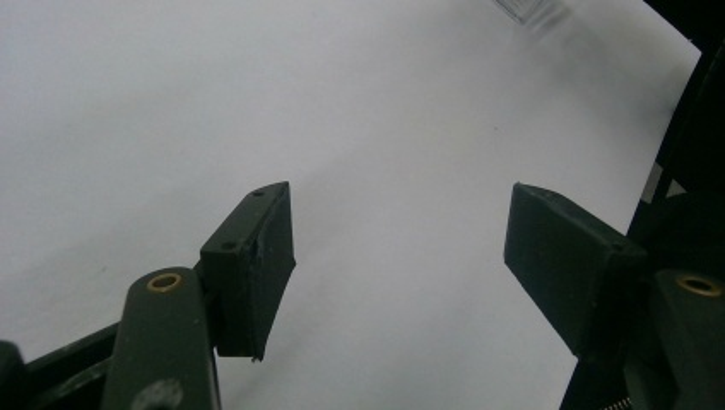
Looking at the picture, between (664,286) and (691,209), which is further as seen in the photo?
(691,209)

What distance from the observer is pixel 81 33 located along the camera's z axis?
17.8 cm

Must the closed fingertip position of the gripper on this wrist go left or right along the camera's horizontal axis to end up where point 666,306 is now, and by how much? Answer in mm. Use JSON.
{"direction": "right", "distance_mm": 43}

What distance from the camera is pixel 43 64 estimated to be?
0.541 feet

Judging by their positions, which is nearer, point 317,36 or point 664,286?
point 664,286

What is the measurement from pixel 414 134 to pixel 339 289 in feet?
0.351

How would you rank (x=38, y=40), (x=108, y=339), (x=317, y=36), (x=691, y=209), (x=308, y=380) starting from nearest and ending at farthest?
(x=108, y=339) → (x=308, y=380) → (x=38, y=40) → (x=317, y=36) → (x=691, y=209)

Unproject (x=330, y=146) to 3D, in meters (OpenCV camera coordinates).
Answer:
(-0.017, -0.032, 0.199)

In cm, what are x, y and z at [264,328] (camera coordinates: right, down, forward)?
(-2.2, 2.7, 8.1)

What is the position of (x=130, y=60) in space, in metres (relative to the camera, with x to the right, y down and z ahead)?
(-0.114, -0.071, 0.180)

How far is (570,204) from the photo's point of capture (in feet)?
0.308

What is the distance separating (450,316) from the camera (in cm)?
18.0

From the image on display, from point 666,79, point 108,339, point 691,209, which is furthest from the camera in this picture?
point 666,79

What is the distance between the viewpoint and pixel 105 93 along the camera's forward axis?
0.554 feet

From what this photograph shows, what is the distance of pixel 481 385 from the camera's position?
0.560 feet

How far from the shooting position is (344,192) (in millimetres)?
190

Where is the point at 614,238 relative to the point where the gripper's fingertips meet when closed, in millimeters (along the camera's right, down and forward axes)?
(43, 5, -35)

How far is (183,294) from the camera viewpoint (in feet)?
0.217

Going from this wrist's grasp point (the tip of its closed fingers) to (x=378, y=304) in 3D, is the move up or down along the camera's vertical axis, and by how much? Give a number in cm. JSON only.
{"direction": "down", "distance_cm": 4.4}

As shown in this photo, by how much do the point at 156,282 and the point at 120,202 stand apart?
0.102m

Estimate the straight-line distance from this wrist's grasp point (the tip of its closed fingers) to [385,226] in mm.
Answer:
78

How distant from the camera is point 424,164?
21.6cm

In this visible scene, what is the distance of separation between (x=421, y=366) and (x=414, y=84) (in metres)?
0.170

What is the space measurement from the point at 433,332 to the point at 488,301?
37 millimetres

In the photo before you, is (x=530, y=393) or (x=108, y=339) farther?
(x=530, y=393)

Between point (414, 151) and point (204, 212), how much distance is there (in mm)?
120

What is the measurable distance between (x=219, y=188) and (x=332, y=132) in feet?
0.223
